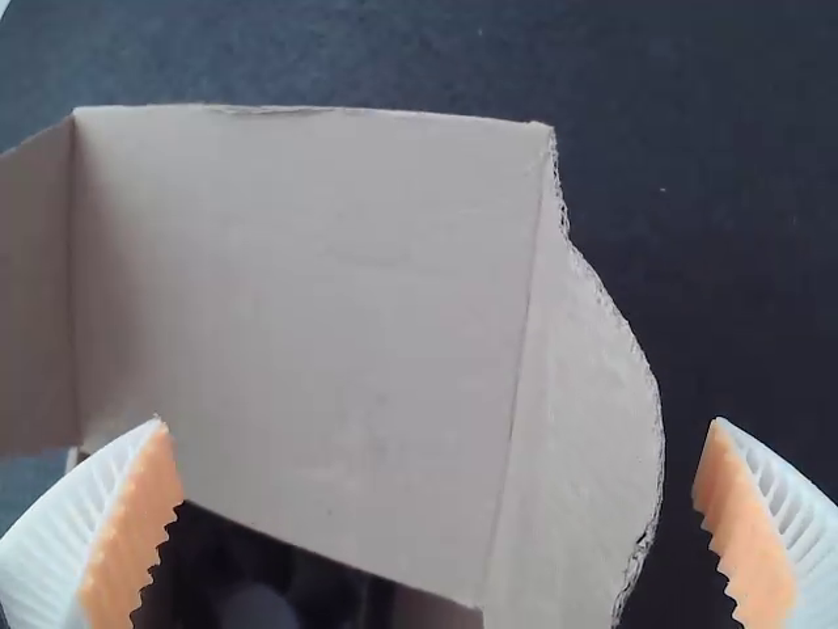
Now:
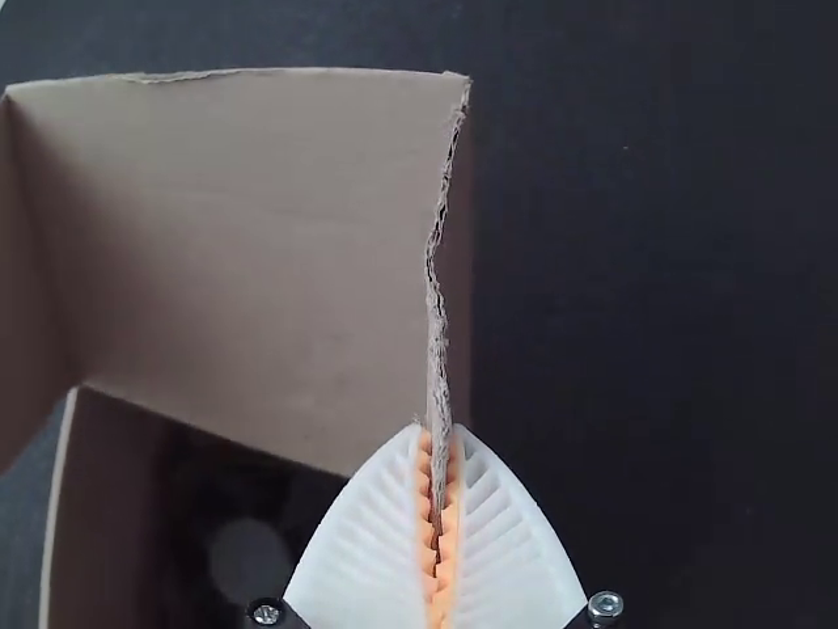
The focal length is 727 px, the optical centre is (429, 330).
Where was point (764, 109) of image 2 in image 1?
[804, 153]
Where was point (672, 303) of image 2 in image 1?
[703, 365]
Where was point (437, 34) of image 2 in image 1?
[459, 62]
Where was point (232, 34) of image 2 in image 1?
[241, 56]
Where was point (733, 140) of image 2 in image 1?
[772, 188]
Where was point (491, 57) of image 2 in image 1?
[517, 89]
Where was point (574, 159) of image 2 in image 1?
[604, 206]
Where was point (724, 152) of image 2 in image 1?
[762, 201]
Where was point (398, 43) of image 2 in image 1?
[417, 71]
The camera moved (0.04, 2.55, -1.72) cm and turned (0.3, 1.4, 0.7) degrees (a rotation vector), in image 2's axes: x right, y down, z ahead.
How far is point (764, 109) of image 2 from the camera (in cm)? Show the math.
In image 1: (804, 153)
Lens distortion: too large to triangulate
Depth by eye ≈ 29.2 cm
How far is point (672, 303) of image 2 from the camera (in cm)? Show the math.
In image 1: (703, 365)
Lens distortion: too large to triangulate
Depth by eye ≈ 28.8 cm
